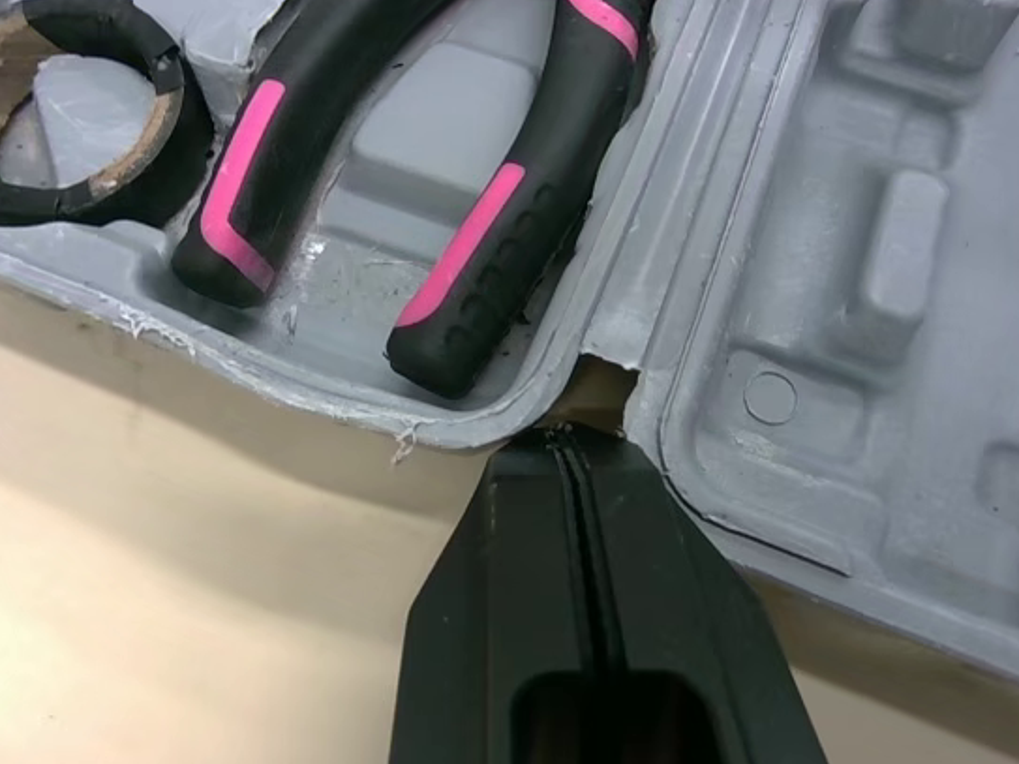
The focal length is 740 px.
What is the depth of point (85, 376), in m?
0.113
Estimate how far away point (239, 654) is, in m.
0.099
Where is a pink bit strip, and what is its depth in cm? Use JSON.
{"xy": [430, 295], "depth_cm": 9.7}
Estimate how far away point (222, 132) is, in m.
0.120
